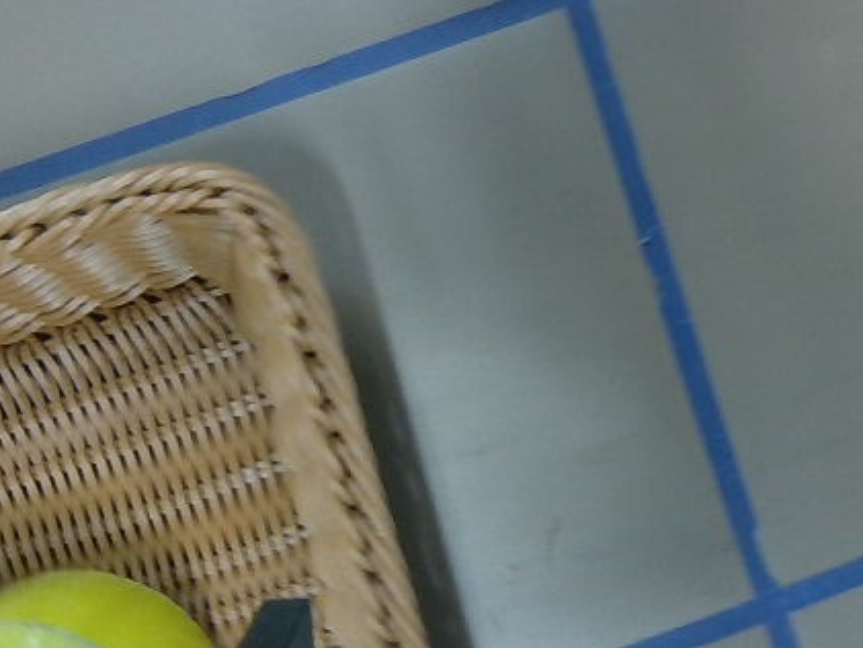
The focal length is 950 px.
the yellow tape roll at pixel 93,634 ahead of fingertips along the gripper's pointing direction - 13.1 centimetres
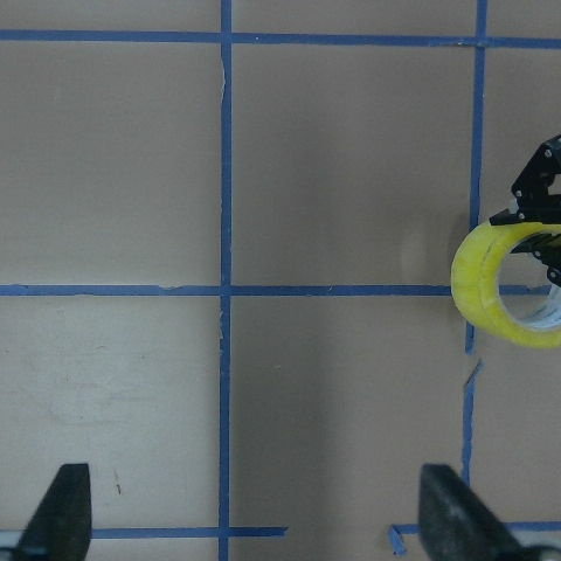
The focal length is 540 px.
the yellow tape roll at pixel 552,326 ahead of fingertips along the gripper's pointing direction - 28.7 centimetres
